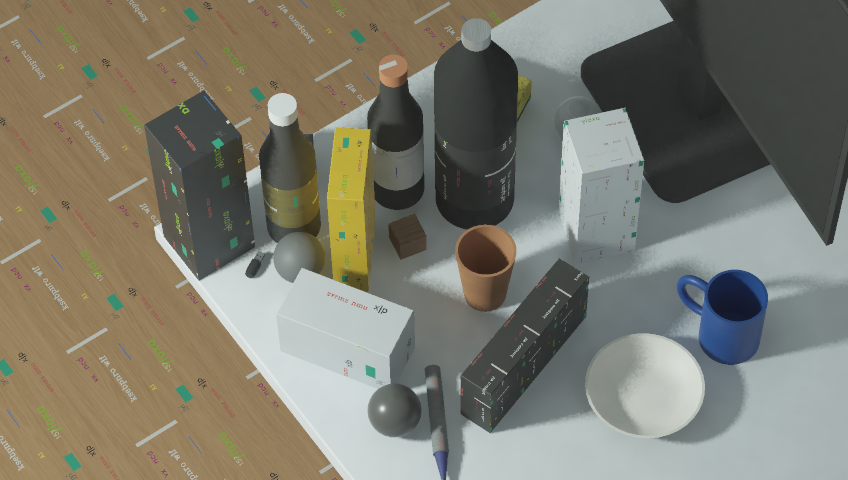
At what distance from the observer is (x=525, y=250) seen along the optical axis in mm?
2931

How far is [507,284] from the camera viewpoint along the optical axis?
285.7 centimetres

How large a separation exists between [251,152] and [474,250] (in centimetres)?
105.6

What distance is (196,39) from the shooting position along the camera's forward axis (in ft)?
13.057

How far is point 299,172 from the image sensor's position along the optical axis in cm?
281.8

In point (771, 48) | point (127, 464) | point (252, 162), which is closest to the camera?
point (771, 48)

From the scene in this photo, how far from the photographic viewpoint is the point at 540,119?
3.023 m

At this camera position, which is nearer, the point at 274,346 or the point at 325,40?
the point at 274,346

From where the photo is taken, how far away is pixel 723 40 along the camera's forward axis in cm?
281.8

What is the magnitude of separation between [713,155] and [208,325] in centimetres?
98.8

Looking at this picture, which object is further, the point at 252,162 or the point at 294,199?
the point at 252,162

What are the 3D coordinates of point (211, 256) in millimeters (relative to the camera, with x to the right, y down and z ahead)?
(-230, 18, 2892)

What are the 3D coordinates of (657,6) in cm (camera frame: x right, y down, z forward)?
(27.2, -27.2, 310.6)

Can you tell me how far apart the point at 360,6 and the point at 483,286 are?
4.114ft

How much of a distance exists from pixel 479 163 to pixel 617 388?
28.0 centimetres

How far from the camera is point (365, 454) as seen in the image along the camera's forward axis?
9.185 ft

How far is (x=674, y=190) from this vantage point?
2.958m
